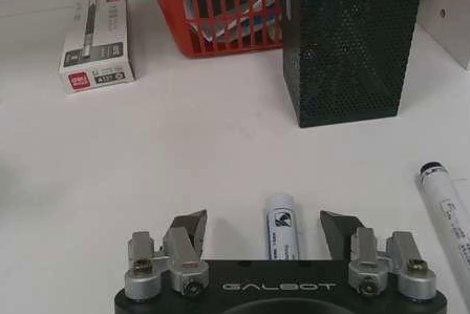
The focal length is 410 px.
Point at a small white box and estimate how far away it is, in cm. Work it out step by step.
Location: (94, 59)
Endpoints: (64, 46), (126, 40)
Apparent size = √((126 - 64)² + (46 - 40)²) = 62 px
Physical size ≈ 5.6 cm
Distance from the camera = focal length · physical size / apparent size = 410 · 5.6 / 62 = 37.0 cm
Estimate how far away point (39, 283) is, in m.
0.218
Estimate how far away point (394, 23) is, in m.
0.248
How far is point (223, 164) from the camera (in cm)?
27.3
